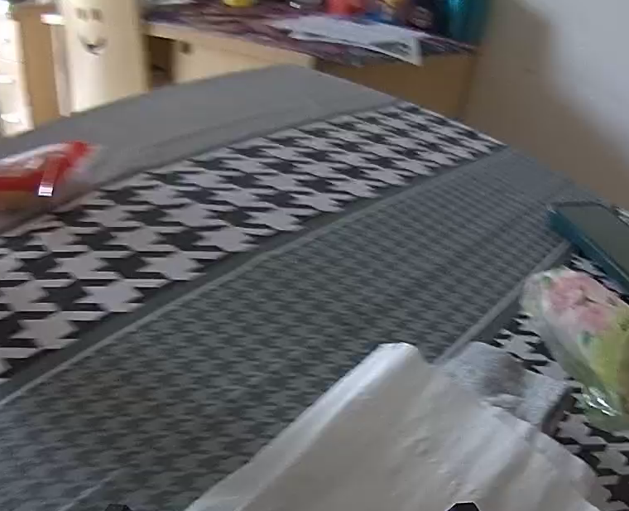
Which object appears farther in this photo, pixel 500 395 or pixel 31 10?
pixel 31 10

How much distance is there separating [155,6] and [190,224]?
3.273ft

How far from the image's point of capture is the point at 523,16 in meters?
0.983

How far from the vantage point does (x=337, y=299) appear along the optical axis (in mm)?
246

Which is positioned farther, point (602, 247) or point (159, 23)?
point (159, 23)

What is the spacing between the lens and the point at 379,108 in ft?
1.670

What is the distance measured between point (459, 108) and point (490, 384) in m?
1.103

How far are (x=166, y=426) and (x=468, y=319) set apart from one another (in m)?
0.154

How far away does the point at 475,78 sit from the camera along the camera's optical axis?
1.122 metres

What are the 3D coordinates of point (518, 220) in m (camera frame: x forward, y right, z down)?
(0.347, 0.145, -0.030)

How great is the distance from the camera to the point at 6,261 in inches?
9.74

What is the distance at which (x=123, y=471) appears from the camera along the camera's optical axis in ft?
0.515

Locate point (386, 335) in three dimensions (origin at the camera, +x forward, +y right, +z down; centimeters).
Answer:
(22.9, 3.3, 3.6)

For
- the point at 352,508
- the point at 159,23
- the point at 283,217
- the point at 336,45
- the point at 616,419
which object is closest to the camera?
the point at 352,508

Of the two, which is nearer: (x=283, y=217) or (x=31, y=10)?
(x=283, y=217)

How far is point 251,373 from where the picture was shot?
20.2 centimetres

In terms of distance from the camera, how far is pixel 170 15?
37.18 inches

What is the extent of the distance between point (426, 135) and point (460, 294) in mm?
239

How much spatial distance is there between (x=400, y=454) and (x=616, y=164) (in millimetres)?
1085

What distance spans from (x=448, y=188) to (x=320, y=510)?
0.295 m

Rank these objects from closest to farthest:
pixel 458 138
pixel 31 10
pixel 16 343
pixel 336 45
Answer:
pixel 16 343 → pixel 458 138 → pixel 336 45 → pixel 31 10

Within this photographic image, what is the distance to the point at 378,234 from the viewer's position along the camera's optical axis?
11.84 inches

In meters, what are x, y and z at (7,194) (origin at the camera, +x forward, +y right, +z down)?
(0.281, -0.191, -0.049)
